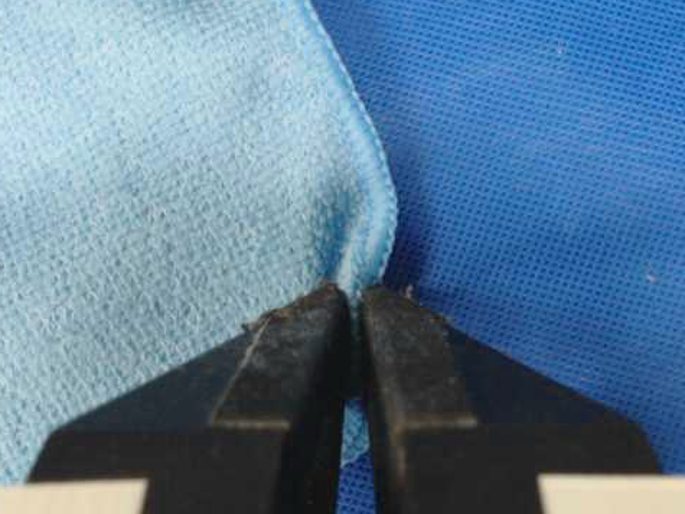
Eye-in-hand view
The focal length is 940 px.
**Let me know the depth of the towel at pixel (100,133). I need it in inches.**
Roughly 6.1 inches

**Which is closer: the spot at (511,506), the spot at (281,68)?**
The spot at (511,506)

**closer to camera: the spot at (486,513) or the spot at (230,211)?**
The spot at (486,513)

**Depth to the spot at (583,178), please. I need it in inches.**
Roughly 6.3 inches

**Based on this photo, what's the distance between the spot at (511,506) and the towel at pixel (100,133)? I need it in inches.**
Roughly 4.1 inches

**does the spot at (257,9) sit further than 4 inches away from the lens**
Yes

